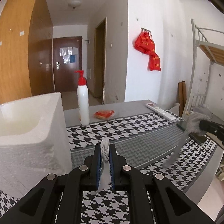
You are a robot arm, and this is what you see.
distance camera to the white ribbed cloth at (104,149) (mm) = 114
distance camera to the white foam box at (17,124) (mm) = 185
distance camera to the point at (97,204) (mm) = 143
